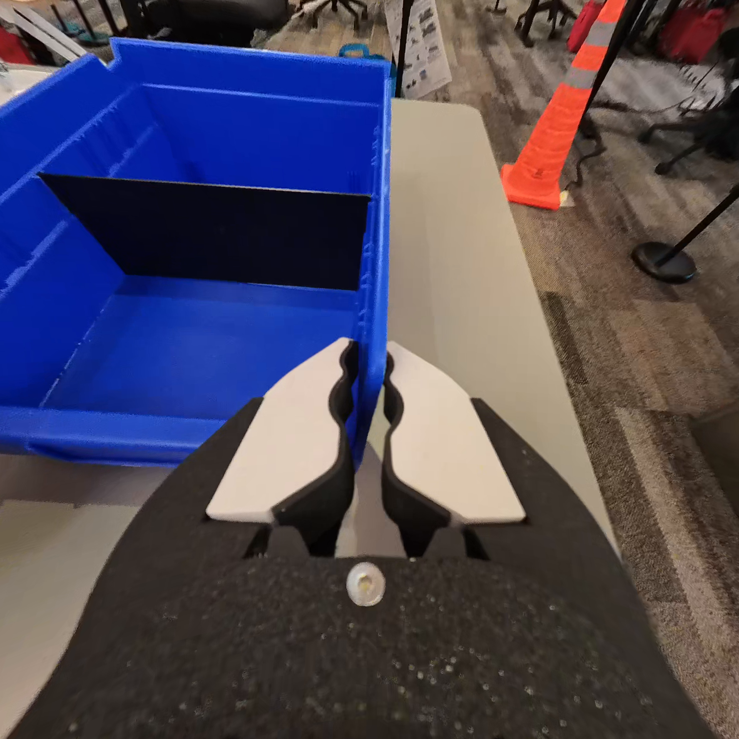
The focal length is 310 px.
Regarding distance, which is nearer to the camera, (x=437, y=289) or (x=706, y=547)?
(x=437, y=289)

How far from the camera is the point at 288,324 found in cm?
22.9

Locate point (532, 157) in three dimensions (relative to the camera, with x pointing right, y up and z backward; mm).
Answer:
(757, 987, -1444)

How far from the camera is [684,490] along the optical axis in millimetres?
858

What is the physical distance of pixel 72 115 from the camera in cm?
20.4

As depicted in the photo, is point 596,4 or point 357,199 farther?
point 596,4

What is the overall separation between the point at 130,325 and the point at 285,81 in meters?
0.23

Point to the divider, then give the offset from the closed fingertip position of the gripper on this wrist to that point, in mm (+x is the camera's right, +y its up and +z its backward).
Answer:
[219, 232], offset (-100, 82, -65)

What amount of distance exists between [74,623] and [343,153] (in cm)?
36.1

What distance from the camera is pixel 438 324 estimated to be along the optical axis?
241mm

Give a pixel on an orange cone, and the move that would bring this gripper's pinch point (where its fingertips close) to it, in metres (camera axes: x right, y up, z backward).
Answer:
(560, 120), offset (0.812, 1.050, -1.176)

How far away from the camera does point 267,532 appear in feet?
0.20

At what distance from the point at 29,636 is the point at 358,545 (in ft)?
0.48

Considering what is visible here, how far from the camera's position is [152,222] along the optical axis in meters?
0.20

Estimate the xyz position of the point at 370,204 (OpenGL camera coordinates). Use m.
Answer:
(0.001, 0.098, -0.184)

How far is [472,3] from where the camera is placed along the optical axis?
12.040 feet

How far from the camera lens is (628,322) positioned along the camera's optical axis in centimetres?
117.3

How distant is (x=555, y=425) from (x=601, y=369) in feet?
3.54

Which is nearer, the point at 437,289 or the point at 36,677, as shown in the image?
the point at 36,677
